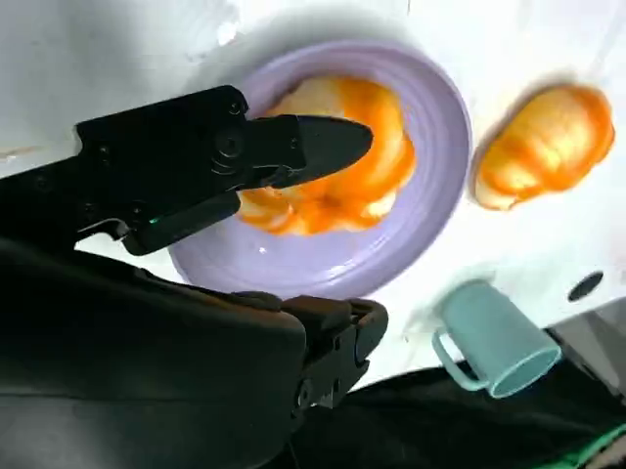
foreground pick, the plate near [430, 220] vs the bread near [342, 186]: The bread.
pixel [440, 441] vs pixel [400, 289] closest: Pixel [400, 289].
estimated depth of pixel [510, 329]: 35.3 cm.
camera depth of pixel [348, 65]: 19.1 cm.
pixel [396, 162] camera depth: 19.7 cm.
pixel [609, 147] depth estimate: 26.5 cm.
